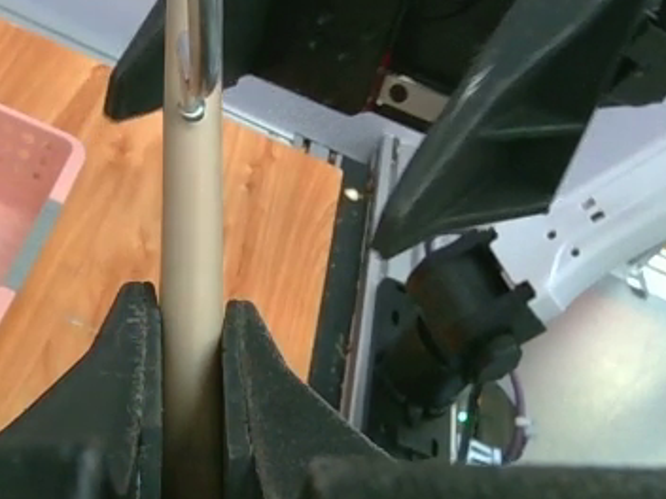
**Question:** Is point (405, 31) nearer to the point the photo was taken from than point (271, 367)? Answer yes or no.
**Answer:** no

**Question:** In this picture, how far from the camera is point (538, 76), in mm? Answer in a sentence.
**Answer:** The distance between the lens and point (538, 76) is 197 mm.

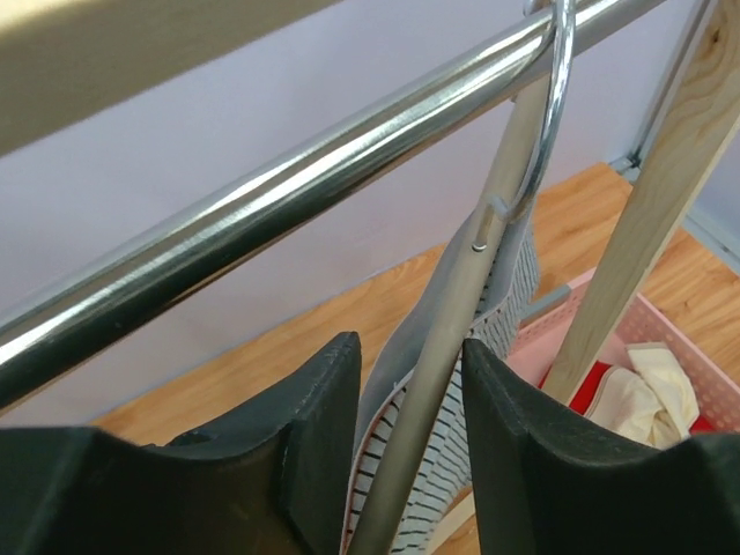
**Question:** Is point (42, 143) nearer to the point the photo was taken from than point (618, 76)? Answer yes or no.
**Answer:** yes

**Question:** In this picture, how far from the camera is point (272, 419), in mm? Answer in a sentence.
**Answer:** The distance between the lens and point (272, 419) is 86 mm.

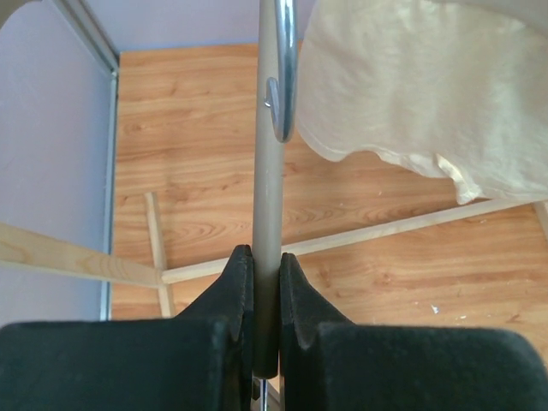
**Question:** Is point (120, 315) nearer to the point the photo was taken from than point (2, 229)? Answer yes or no.
**Answer:** no

**Question:** In this picture, how far from the camera is point (53, 16), in mm? Answer in a sentence.
**Answer:** The distance between the lens and point (53, 16) is 503 mm.

